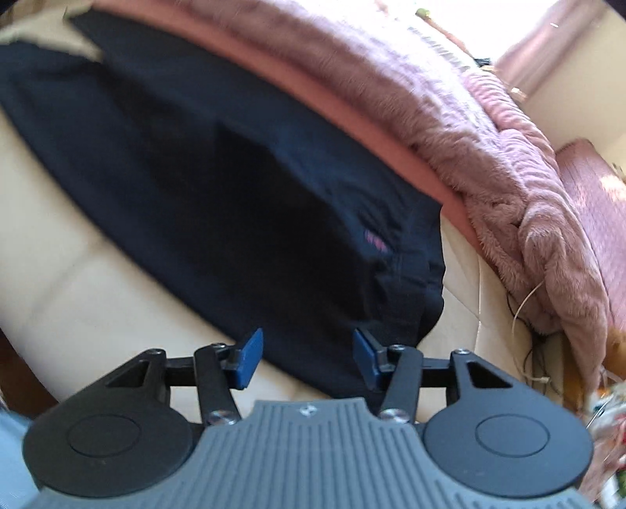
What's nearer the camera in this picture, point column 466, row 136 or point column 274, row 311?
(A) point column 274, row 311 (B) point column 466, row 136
A

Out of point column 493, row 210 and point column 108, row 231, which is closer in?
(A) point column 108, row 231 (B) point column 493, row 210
A

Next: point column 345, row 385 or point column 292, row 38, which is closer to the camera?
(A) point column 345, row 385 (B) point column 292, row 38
A

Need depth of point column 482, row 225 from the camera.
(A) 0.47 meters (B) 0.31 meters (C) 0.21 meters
A

